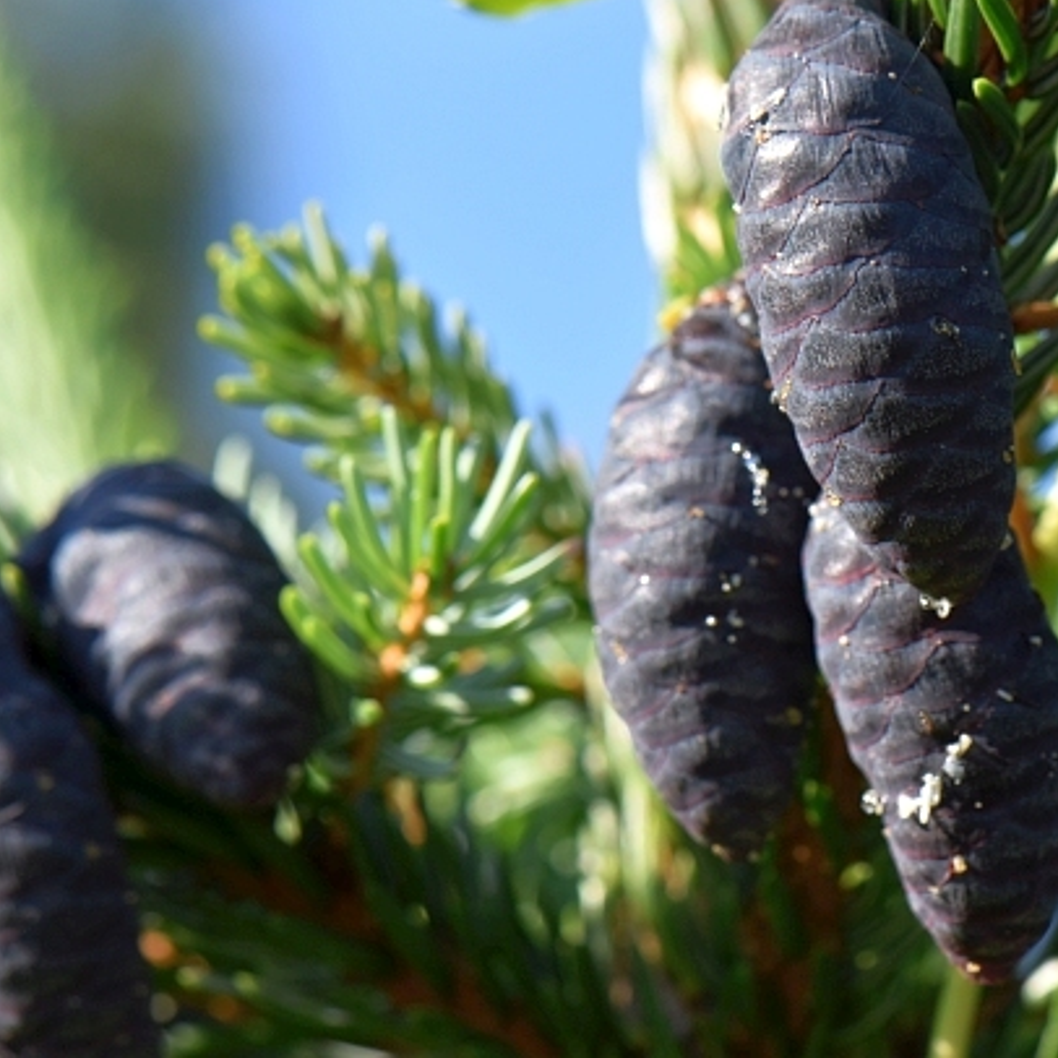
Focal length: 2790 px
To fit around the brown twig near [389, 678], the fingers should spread 0.2cm.
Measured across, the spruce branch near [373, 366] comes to 2.0cm.
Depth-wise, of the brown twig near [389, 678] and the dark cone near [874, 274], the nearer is the dark cone.
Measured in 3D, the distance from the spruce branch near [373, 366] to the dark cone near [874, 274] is 10.7cm.
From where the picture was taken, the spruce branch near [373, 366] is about 27.7cm away.
